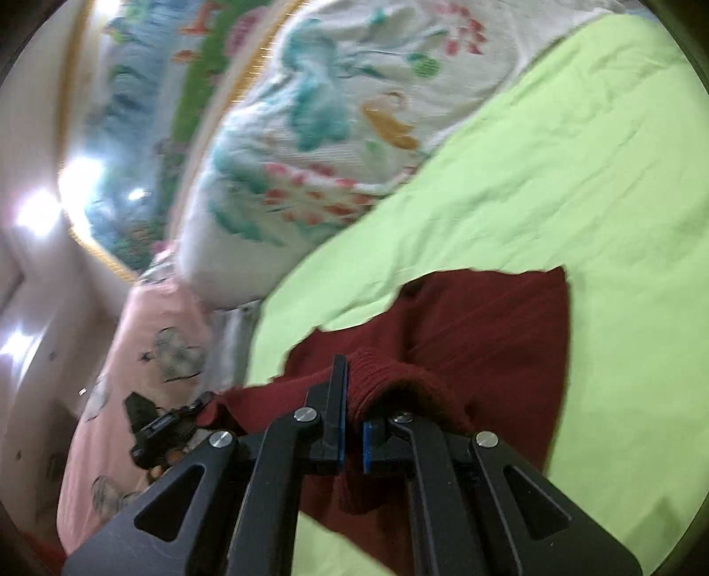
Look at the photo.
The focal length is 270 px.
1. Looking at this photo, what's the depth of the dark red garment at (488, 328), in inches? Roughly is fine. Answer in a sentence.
The camera sees the dark red garment at (488, 328) at a depth of 8 inches.
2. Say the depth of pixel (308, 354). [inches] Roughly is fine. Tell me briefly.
In camera coordinates, pixel (308, 354) has a depth of 18 inches.
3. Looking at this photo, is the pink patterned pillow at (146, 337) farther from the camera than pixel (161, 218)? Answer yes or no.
No
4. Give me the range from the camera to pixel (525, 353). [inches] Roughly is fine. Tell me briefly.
Pixel (525, 353) is at a depth of 6 inches.
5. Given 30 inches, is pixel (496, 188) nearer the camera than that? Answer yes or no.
Yes
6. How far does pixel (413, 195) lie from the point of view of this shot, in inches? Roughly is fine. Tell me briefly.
The camera sees pixel (413, 195) at a depth of 18 inches.
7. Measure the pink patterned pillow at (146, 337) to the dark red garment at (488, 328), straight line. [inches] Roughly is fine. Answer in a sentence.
Measured point to point, the pink patterned pillow at (146, 337) and the dark red garment at (488, 328) are 38 inches apart.
